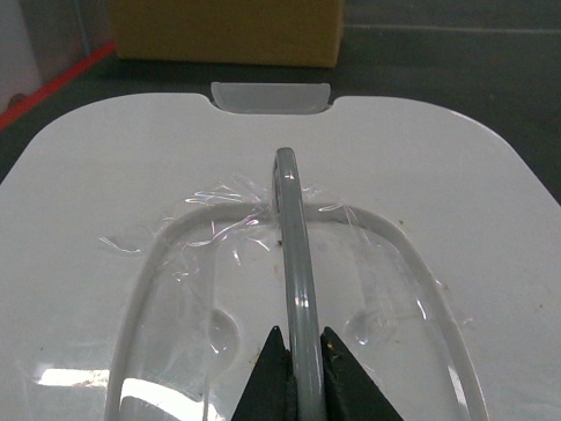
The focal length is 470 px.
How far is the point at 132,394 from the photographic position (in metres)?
0.119

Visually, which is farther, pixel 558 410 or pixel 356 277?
pixel 356 277

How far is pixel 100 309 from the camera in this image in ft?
0.458

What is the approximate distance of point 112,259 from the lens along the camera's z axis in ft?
0.513

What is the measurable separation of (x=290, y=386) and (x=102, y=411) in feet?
0.207

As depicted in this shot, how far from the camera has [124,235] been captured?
0.542ft

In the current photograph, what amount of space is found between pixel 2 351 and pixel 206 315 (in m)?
0.059

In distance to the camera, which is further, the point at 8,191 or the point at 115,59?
the point at 115,59

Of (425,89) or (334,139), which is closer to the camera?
(334,139)

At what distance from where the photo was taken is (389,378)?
0.419 ft

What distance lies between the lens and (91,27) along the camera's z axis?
1057 millimetres

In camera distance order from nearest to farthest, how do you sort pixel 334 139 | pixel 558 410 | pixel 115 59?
pixel 558 410 → pixel 334 139 → pixel 115 59

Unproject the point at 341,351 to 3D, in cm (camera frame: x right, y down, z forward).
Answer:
(1.1, 2.6, 8.5)

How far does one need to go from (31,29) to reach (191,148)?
82.6cm

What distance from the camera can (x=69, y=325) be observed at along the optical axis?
135 millimetres

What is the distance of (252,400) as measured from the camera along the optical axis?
0.241 feet

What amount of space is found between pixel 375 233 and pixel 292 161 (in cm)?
6.4

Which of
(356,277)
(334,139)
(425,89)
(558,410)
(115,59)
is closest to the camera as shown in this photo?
(558,410)

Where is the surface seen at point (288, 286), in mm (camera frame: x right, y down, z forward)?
(2, 16, 97)

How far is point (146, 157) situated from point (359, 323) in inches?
4.69

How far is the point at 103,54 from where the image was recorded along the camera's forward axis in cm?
103.8

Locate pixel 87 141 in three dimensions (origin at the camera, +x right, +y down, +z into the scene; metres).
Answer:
(-0.089, -0.032, 0.214)
